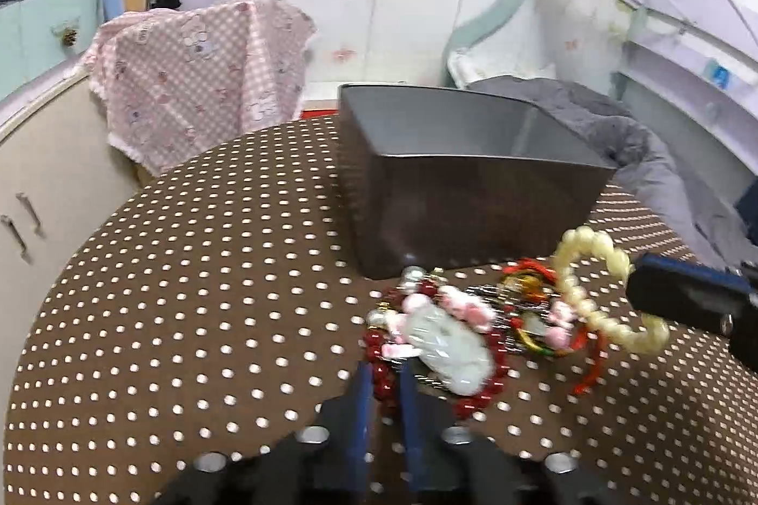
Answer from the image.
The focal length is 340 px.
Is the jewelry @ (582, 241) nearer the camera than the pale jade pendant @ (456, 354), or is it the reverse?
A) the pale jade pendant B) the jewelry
B

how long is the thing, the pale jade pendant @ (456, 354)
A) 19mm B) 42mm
B

